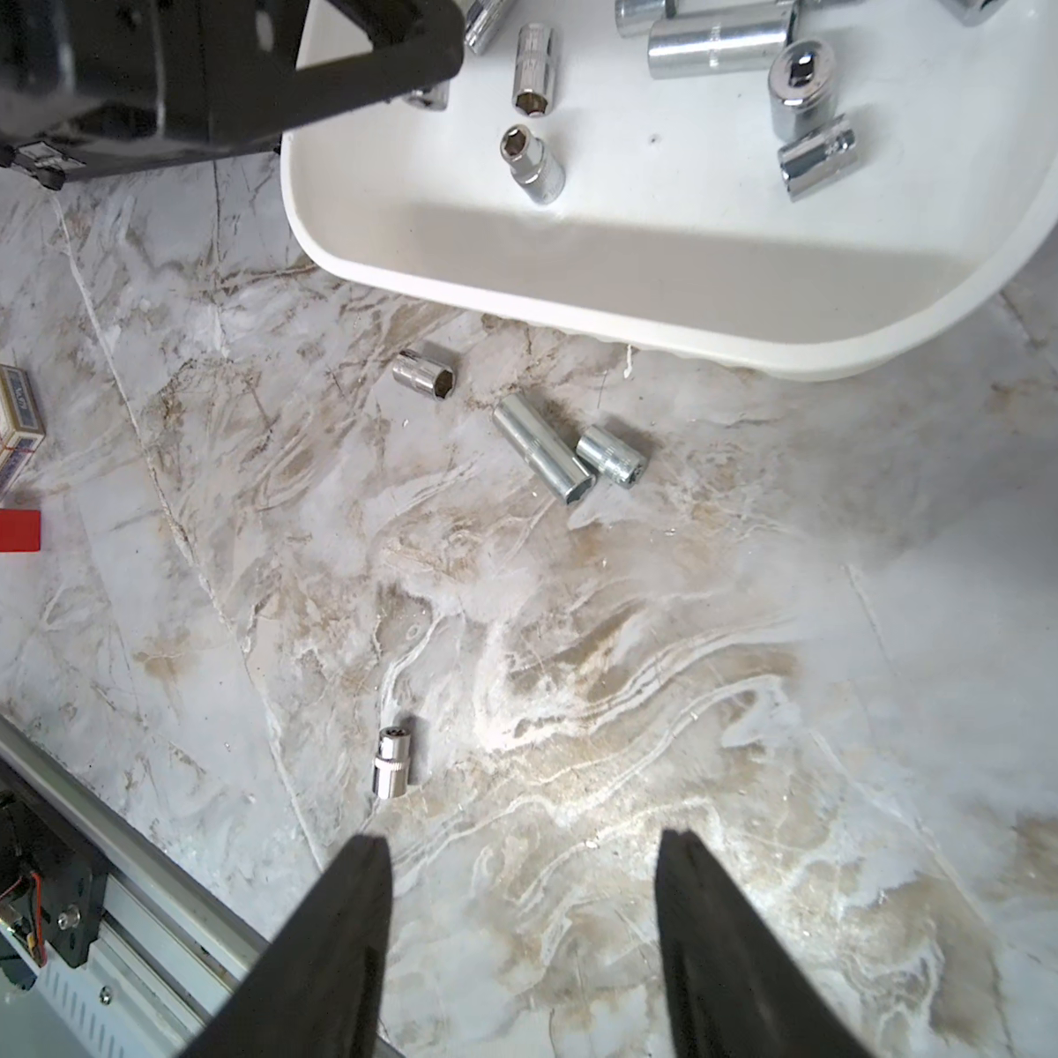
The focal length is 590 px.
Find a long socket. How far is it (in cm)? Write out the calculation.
Position in the image: (558, 468)
Opposite edges: (500, 401), (582, 496)
Apparent size = sqrt((582 - 500)^2 + (496 - 401)^2) = 125 px
Real size: about 5.0 cm
Distance from the camera = focal length * real size / apparent size = 590 * 5.0 / 125 = 23.6 cm
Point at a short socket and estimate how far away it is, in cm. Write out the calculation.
Position in the image: (805, 68)
Opposite edges: (769, 91), (834, 91)
Apparent size = 834 - 769 = 65 px
Real size: about 1.9 cm
Distance from the camera = focal length * real size / apparent size = 590 * 1.9 / 65 = 17.2 cm
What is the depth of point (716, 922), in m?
0.072
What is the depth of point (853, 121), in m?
0.195
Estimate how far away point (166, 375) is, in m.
0.370
